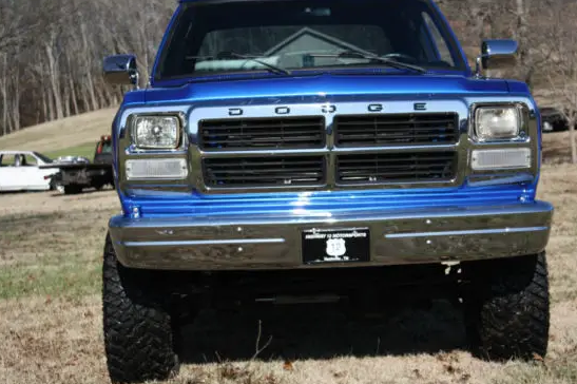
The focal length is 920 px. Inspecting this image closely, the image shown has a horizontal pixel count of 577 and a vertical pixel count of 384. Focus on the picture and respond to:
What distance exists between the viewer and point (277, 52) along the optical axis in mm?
5380

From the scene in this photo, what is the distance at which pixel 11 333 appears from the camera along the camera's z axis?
628cm

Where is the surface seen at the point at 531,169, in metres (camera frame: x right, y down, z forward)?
(1.15, -0.11, 4.36)

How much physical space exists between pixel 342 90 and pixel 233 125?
1.74ft

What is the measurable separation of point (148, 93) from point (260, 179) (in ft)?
2.30

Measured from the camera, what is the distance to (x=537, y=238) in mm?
4220

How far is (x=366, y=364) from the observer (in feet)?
16.4

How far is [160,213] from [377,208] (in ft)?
3.30

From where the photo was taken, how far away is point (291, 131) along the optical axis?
427 centimetres

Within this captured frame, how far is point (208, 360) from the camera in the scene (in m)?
5.30

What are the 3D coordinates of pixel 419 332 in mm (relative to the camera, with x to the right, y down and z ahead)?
(825, 888, 5820)

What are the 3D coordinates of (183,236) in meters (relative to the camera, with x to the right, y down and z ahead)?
(-0.47, 0.20, 4.12)

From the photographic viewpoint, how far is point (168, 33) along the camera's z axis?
5.64 m

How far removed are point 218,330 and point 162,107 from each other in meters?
2.24

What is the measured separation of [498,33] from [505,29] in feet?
1.81

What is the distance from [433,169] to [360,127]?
405mm

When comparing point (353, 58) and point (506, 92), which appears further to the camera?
point (353, 58)

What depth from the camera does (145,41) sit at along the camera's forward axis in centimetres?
6368

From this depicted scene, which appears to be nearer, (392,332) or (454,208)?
(454,208)

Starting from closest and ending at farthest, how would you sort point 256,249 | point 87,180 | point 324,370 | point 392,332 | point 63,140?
1. point 256,249
2. point 324,370
3. point 392,332
4. point 87,180
5. point 63,140

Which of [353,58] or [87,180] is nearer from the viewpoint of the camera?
[353,58]

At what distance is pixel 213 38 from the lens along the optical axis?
18.2 ft

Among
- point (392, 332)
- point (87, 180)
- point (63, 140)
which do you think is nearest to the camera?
point (392, 332)
